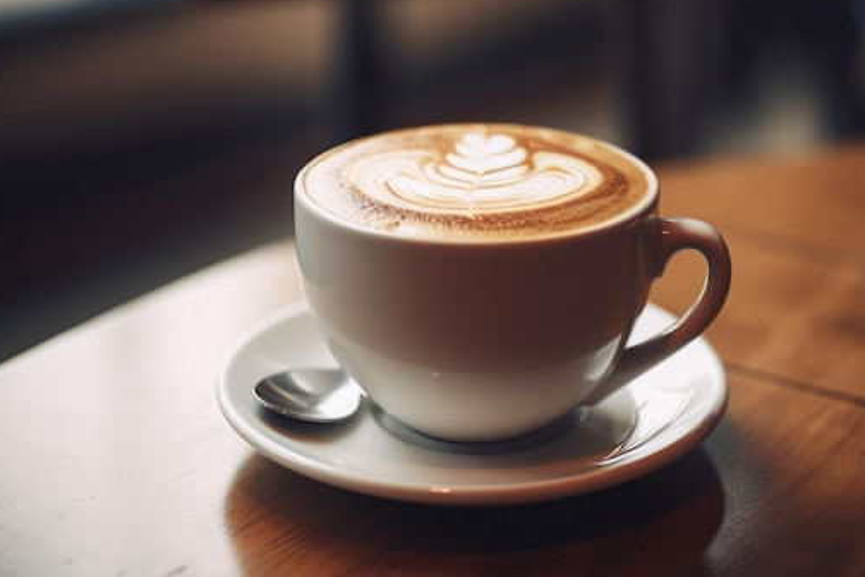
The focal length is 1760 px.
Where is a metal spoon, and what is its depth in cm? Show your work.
Position in the image: (309, 394)
Opposite edges: (254, 390), (361, 397)
Apparent span = sqrt((361 - 254)**2 + (397 - 390)**2) = 107 px
Real span ~ 3.1 cm
Depth = focal length * real span / apparent span = 1760 * 3.1 / 107 = 51.0 cm
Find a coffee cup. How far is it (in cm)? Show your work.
Position in the image: (489, 272)
Opposite edges: (297, 255), (726, 292)
Apparent span = sqrt((726 - 297)**2 + (292 - 255)**2) = 431 px
Real span ~ 11.7 cm
Depth = focal length * real span / apparent span = 1760 * 11.7 / 431 = 47.8 cm
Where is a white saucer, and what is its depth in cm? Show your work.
Position in the image: (477, 476)
Opposite edges: (223, 414), (707, 431)
Apparent span = sqrt((707 - 223)**2 + (431 - 414)**2) = 484 px
Real span ~ 13.6 cm
Depth = focal length * real span / apparent span = 1760 * 13.6 / 484 = 49.5 cm
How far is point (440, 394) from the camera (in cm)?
47.7
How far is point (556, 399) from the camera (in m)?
0.488
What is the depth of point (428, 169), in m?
0.512
